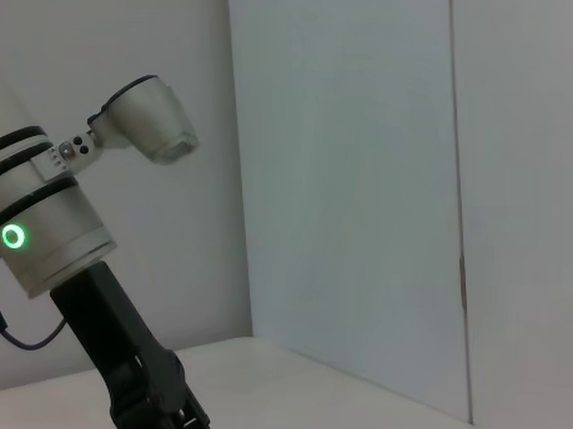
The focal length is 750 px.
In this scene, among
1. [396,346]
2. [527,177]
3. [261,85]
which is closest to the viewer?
[527,177]

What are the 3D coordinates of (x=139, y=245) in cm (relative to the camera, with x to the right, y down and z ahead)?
(-18.7, 3.9, 96.7)

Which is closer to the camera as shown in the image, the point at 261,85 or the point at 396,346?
the point at 396,346

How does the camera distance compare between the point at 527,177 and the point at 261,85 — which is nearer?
the point at 527,177

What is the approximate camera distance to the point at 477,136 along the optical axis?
2.113ft

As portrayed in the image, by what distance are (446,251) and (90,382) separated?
0.453 metres

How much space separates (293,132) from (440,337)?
0.310 meters

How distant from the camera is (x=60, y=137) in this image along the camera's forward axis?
905 mm

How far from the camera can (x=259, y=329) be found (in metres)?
1.031

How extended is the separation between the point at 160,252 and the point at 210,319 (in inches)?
4.72

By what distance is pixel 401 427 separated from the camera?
0.696 metres

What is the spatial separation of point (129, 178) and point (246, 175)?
15.5 cm

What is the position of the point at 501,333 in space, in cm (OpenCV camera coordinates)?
(18.3, 10.1, 64.8)

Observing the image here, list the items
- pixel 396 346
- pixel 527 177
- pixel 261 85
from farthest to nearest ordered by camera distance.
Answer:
pixel 261 85 > pixel 396 346 > pixel 527 177

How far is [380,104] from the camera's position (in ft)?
2.465

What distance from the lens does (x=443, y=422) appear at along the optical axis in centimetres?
70.3

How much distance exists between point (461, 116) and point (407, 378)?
0.274m

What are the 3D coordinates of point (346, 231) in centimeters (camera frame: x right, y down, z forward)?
(6.6, 1.8, 82.6)

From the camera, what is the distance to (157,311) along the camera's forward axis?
0.989m

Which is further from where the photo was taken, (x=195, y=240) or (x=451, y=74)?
(x=195, y=240)

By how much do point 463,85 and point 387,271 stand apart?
0.216 m

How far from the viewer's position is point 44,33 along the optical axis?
881 millimetres

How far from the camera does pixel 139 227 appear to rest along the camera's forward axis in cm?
96.4
